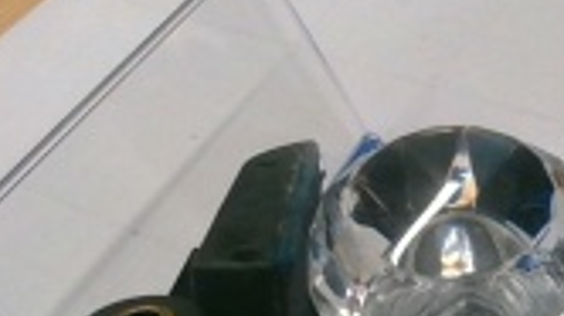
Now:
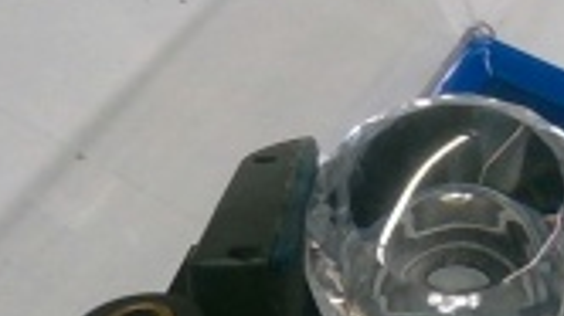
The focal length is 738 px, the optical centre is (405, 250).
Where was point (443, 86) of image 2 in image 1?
[345, 171]
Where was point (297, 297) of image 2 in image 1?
on the gripper
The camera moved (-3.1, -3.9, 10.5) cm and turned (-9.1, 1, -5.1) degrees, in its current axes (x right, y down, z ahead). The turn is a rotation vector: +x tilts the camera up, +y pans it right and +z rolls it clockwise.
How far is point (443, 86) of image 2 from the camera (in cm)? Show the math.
Same point in image 1: (345, 171)
Lens distortion: small
Corrected for the turn = (345, 171) rotated by (9.1, -1, 5.1) degrees = (343, 43)
Disparity in x = 343 - 443 = -100 px
Pixels from centre = 343 - 405 = -62 px
Depth = (focal length * move right - pixels from centre * move ahead) / disparity = (738 * (-3.1) - (-62) * 10.5) / (-100) = (-2287.8 - (-651)) / (-100) = -1636.8 / (-100) = 16.4 cm
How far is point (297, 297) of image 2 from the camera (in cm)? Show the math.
Same point in image 1: it moves with the camera, so can't triangulate
Estimated depth ≈ 8.8 cm
